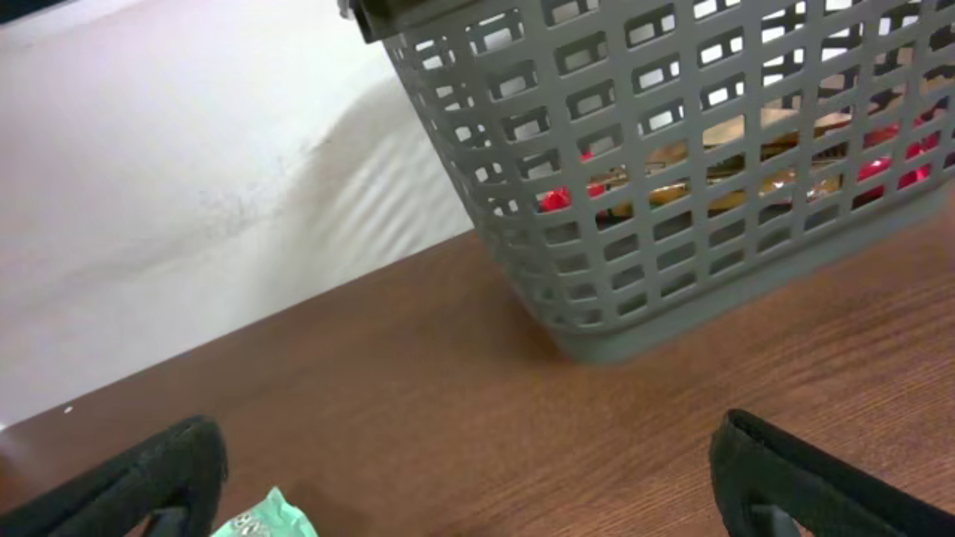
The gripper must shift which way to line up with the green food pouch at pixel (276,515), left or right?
left
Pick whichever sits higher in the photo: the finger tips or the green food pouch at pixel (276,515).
the finger tips
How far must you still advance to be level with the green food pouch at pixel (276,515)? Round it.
about 14 centimeters
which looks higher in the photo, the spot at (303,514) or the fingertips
the fingertips
